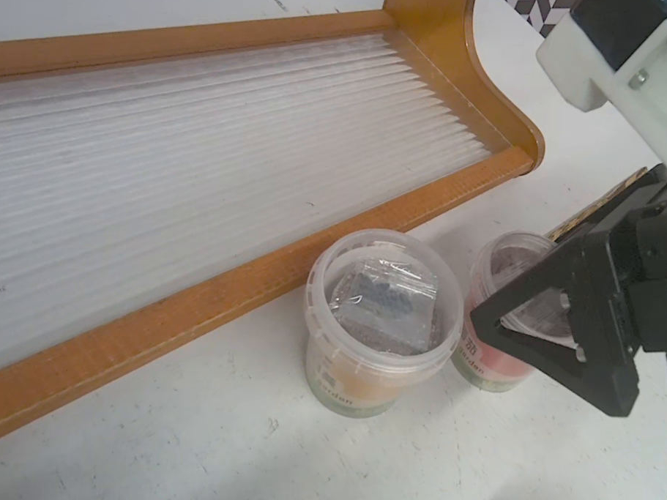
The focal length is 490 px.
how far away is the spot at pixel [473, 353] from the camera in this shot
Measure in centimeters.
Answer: 25.2
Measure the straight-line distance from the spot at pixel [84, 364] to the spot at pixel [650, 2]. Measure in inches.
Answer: 9.7
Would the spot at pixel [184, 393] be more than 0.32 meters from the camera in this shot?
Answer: No
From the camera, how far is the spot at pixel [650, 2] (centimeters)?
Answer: 15.6
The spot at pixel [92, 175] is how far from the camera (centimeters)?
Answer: 29.3
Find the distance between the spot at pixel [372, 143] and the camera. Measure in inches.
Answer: 14.2
